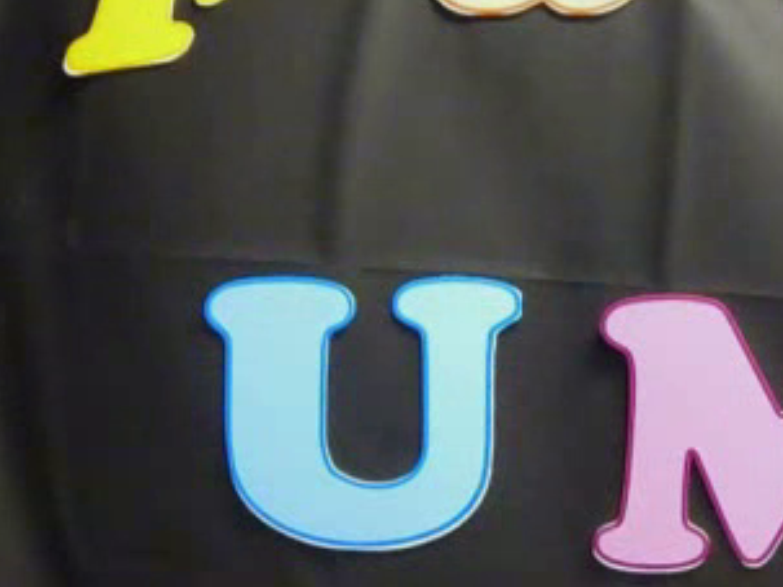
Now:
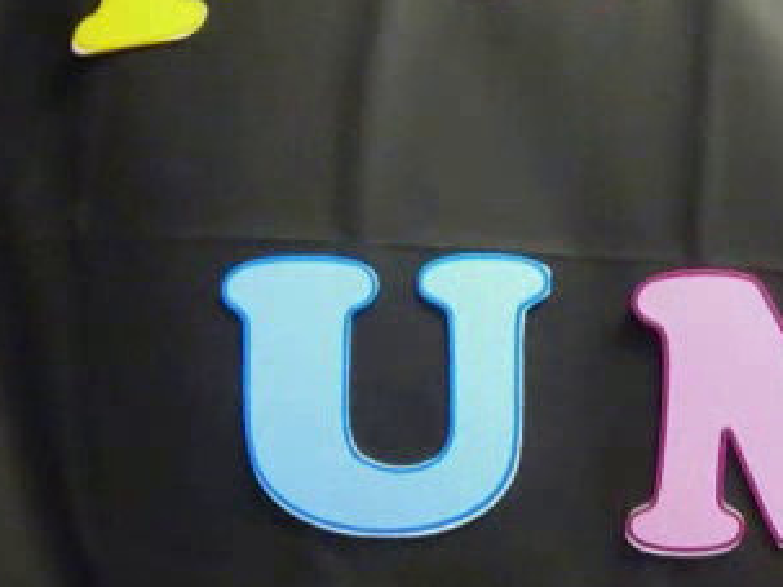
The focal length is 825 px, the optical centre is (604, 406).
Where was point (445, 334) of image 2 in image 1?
[419, 355]
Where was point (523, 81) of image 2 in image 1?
[498, 106]
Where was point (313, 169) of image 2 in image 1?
[295, 191]
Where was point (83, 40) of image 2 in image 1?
[74, 60]
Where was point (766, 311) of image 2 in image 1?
[731, 335]
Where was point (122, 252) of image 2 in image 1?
[111, 270]
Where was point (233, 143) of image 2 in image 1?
[218, 165]
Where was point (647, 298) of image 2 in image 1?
[615, 322]
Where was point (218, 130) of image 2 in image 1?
[204, 152]
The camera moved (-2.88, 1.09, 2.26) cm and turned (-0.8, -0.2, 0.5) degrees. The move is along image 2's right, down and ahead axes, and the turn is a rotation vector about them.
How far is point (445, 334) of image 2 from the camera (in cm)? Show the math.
Same point in image 1: (419, 355)
Lens distortion: too large to triangulate
Depth by eye: about 80.6 cm
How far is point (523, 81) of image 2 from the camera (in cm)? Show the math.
Same point in image 1: (498, 106)
Lens distortion: too large to triangulate
Depth by eye: about 79.7 cm
